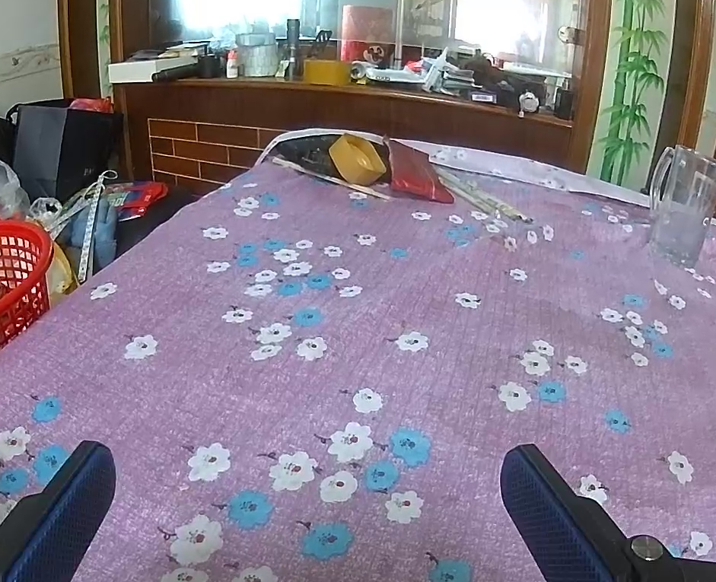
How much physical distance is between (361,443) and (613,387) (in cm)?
19.6

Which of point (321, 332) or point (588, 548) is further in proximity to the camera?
point (321, 332)

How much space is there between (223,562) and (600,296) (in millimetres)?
404

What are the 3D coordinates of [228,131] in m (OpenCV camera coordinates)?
(-0.310, -0.396, 1.067)

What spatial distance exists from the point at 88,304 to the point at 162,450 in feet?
0.524

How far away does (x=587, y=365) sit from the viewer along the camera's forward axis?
322 millimetres

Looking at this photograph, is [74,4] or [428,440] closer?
[428,440]

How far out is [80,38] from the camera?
114.7cm

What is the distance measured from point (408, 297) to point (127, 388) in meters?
0.226

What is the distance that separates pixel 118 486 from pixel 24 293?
18.0cm

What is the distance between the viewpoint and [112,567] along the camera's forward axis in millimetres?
158

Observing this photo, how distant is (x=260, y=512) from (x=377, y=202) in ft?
1.397

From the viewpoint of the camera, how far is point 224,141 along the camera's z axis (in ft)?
3.568

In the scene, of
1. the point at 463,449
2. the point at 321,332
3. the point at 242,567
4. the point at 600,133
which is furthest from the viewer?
the point at 600,133

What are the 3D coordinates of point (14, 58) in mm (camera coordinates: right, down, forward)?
(-1152, -831, 1128)

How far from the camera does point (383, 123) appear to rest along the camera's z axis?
0.944 m

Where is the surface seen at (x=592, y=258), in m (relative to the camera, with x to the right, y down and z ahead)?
(0.273, -0.039, 0.492)

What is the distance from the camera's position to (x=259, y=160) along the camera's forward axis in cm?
68.4

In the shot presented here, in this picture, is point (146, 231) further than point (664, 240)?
Yes

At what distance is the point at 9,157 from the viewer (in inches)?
38.74

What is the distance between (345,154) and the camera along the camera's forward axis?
22.78 inches

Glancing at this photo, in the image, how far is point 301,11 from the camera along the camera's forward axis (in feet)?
3.488

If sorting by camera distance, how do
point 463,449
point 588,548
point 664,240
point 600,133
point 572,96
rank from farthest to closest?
point 600,133 > point 572,96 > point 664,240 > point 463,449 > point 588,548
